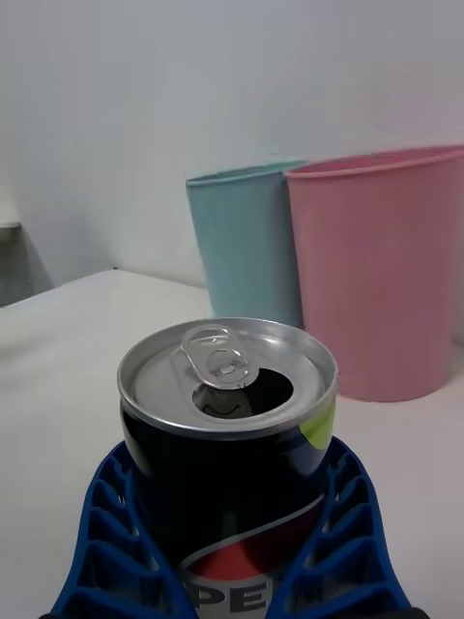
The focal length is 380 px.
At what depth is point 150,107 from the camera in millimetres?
680

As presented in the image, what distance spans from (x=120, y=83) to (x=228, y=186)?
47.7 cm

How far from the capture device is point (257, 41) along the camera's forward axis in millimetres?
482

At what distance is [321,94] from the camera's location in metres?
0.450

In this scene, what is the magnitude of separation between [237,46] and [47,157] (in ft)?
2.594

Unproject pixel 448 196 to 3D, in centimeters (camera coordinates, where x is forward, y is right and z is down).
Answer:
(29.6, 17.3, -9.1)

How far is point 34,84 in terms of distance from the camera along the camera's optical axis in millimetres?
970

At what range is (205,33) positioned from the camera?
53.5cm

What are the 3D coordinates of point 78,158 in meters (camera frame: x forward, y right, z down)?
(0.950, -0.376, -0.388)

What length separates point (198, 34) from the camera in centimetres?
54.4

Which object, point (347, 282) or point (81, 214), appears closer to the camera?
point (347, 282)

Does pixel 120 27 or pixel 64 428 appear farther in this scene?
pixel 120 27

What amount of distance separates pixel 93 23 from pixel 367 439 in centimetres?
84.2

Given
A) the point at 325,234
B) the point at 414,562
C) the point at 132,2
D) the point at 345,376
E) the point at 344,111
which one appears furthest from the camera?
the point at 132,2

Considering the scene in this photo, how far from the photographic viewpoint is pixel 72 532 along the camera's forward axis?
11.50 inches

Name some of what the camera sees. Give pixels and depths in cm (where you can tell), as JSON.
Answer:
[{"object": "can", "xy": [227, 426]}, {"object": "pink bin", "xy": [382, 281], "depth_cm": 32.4}, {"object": "light blue bin", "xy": [246, 243], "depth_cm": 43.2}]

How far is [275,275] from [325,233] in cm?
12.3

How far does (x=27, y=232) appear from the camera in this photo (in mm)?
1486
